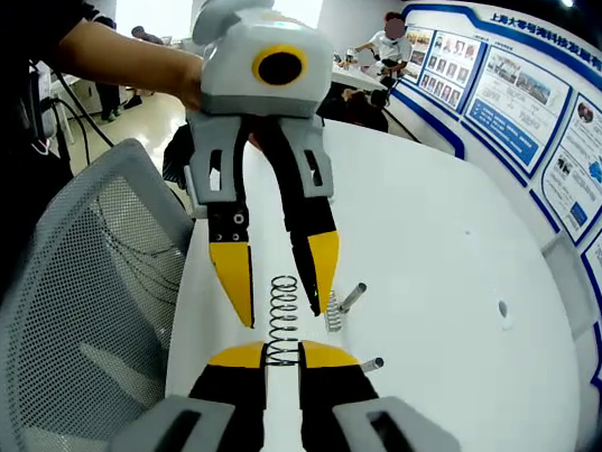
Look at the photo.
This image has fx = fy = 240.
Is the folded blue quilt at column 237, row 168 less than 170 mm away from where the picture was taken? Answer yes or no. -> Can't see any folded blue quilt.
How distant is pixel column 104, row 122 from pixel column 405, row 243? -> 3554 mm.
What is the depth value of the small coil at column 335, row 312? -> 284 mm.
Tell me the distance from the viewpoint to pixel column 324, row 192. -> 143 mm.
